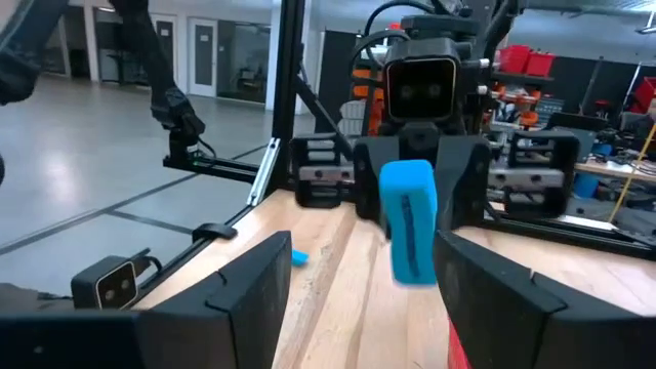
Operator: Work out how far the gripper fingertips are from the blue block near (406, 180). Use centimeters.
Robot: 3.4 cm
